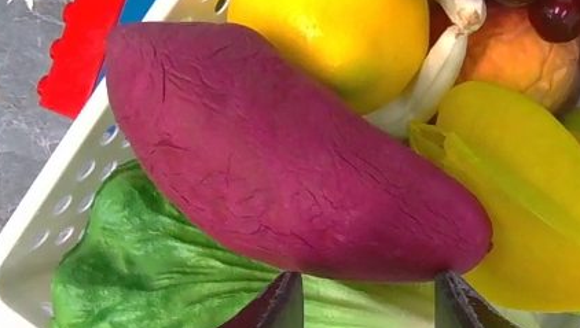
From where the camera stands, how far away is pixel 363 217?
5.42 inches

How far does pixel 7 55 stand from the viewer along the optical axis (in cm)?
29.4

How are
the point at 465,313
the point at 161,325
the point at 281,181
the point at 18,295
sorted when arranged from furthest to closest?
1. the point at 18,295
2. the point at 161,325
3. the point at 281,181
4. the point at 465,313

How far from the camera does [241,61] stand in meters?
0.153

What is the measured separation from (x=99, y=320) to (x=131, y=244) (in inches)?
0.90

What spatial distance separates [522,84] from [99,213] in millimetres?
145

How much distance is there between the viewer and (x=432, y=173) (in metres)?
0.146

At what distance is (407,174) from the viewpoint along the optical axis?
143 mm

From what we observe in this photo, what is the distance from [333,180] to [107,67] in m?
0.066

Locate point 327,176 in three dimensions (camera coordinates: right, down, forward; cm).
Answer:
(0.9, 0.3, 14.0)

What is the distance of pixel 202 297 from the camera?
0.567ft

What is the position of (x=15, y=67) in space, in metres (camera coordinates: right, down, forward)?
(-0.122, -0.043, 0.294)

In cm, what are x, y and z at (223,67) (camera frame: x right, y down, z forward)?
(-1.5, -2.3, 15.1)

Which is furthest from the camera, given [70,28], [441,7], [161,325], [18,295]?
[70,28]

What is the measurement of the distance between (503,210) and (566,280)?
0.080 ft

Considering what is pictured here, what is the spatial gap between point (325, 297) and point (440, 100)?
0.075m

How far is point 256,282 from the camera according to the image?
17.6cm

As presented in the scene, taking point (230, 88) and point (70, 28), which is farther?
point (70, 28)

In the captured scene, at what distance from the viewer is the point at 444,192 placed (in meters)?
0.143

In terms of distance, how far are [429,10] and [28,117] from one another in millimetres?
195

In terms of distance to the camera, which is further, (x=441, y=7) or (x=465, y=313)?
(x=441, y=7)

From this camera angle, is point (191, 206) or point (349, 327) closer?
point (191, 206)

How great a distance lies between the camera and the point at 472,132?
17.3cm
